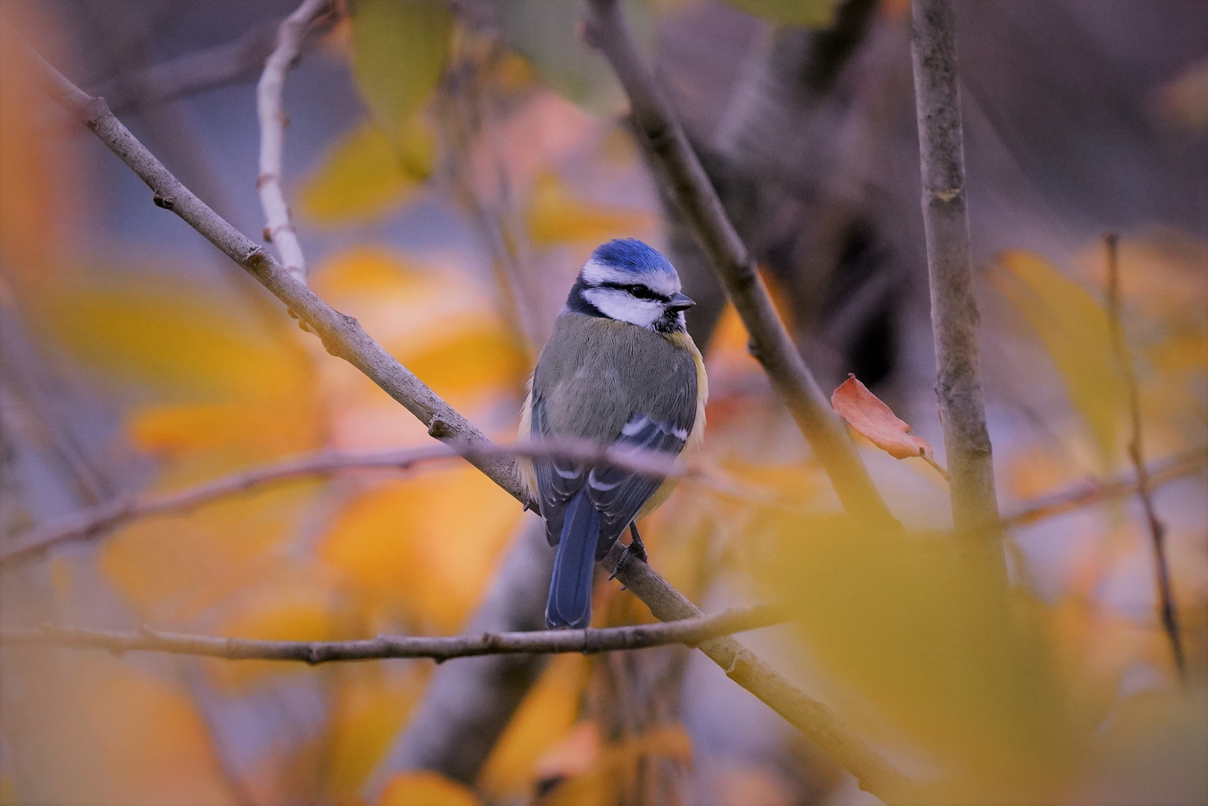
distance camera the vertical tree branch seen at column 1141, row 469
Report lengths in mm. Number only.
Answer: 361
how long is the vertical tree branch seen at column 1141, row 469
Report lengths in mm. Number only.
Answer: 135
